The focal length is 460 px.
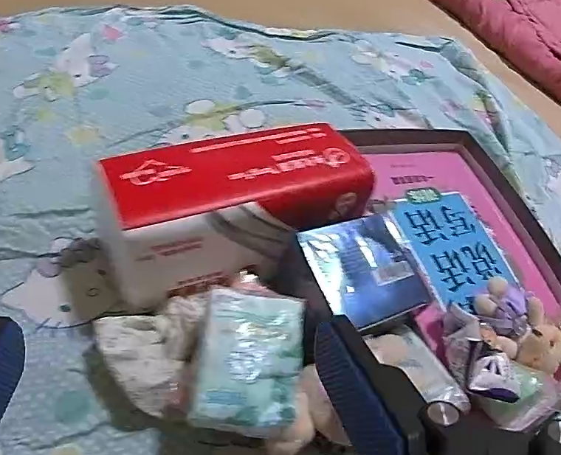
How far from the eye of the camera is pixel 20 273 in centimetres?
27.2

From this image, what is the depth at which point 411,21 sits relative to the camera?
31.58 inches

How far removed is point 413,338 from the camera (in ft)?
0.94

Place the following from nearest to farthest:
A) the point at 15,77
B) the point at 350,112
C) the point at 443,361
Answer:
the point at 443,361, the point at 15,77, the point at 350,112

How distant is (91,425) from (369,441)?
0.657 feet

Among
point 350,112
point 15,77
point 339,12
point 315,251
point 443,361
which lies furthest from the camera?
point 339,12

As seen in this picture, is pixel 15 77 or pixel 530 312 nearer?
pixel 530 312

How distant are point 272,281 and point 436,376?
13.3 cm

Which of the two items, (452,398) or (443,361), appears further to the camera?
(443,361)

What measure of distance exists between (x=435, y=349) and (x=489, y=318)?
0.05 metres

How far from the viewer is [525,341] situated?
322 mm

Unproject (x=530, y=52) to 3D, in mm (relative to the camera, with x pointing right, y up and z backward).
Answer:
(534, 334, -781)

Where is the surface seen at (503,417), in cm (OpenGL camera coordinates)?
(16.2, -13.0, -27.0)

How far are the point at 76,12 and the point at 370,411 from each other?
587 mm

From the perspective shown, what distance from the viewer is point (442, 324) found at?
0.34 meters

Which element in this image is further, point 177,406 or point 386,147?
point 386,147

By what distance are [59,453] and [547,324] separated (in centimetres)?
36.8

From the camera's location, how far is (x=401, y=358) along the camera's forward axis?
26.2 centimetres

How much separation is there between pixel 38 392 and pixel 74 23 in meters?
0.45

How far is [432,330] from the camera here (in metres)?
0.34

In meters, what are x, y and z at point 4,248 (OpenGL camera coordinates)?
(-0.193, -0.018, -0.277)

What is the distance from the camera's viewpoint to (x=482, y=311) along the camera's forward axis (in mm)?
340

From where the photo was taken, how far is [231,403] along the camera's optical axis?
0.21 metres
